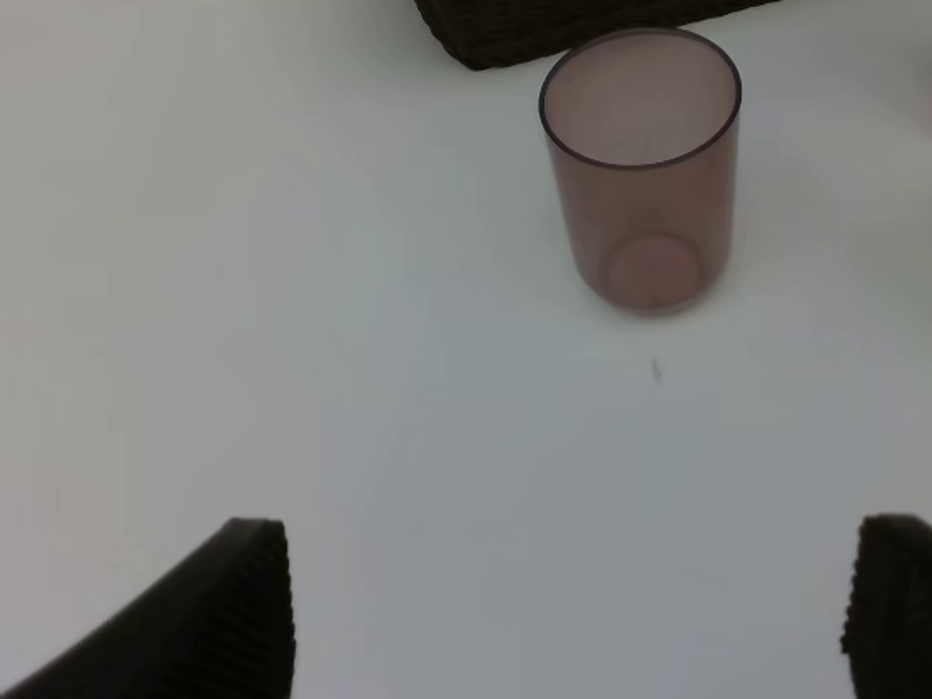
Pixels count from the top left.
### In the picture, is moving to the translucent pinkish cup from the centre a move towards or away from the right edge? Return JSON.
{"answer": "towards"}

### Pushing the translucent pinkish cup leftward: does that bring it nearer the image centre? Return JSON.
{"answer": "yes"}

